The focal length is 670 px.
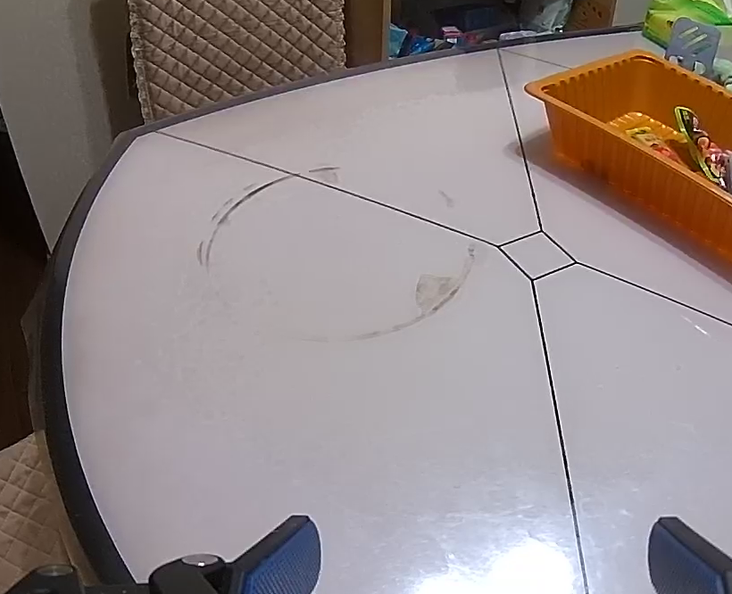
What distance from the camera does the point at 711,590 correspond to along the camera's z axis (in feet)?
0.29

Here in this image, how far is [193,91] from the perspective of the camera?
1246 mm

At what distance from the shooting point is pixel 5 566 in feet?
2.14

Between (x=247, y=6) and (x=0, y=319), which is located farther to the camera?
(x=0, y=319)

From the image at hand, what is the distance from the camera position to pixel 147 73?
46.38 inches

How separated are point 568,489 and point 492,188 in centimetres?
30.0

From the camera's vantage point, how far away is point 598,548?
13.13 inches

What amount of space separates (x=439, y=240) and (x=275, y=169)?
0.592ft

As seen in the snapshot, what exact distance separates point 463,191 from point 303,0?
850mm

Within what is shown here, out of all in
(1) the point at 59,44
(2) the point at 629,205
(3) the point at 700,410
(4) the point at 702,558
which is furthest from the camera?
(1) the point at 59,44

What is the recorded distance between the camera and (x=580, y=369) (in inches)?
16.81

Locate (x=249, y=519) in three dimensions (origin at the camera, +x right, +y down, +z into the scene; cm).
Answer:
(-6.9, 12.3, 35.9)

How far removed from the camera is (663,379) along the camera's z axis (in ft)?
1.37

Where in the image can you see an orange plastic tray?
(573, 97)

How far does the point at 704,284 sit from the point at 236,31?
1034 millimetres

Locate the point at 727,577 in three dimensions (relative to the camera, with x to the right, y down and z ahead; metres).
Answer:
(0.055, 0.043, 0.085)

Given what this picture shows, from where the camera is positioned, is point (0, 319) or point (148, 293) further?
point (0, 319)

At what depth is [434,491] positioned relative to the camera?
36.6cm
